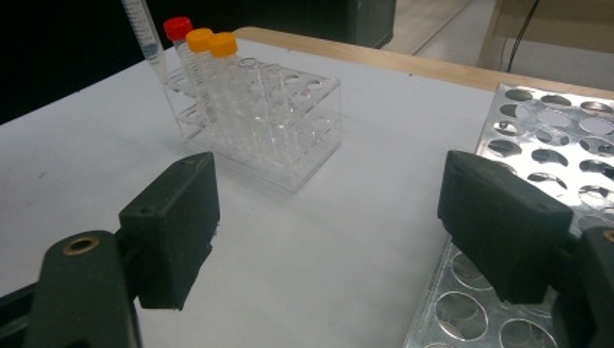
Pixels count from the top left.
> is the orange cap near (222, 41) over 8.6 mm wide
yes
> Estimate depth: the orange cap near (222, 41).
228 mm
